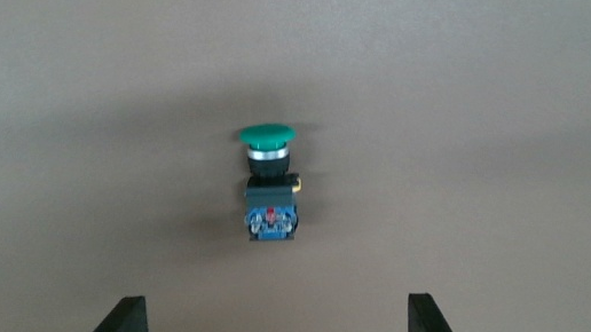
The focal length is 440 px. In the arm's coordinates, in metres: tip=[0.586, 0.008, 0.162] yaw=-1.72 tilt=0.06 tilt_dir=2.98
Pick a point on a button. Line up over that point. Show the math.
Button: at (270, 187)
Where the gripper would land: (289, 190)
Offset right in the image ~ -0.014 m
Offset up in the image ~ 0.003 m
Image right, in the arm's axes = (cos(yaw), sin(yaw)) = (cos(-1.72), sin(-1.72)) = (-0.149, -0.989)
Image up, in the arm's axes = (-sin(yaw), cos(yaw)) = (0.989, -0.149)
Move = offset right * image right + offset up * image up = -0.014 * (-0.149, -0.989) + 0.003 * (0.989, -0.149) = (0.005, 0.013) m
Goal = tip + move = (0.586, 0.008) + (0.005, 0.013) = (0.591, 0.021) m
Length of the move = sqrt(0.005**2 + 0.013**2) = 0.014 m
Lined up already (within 0.02 m)? 0.014 < 0.02, so yes
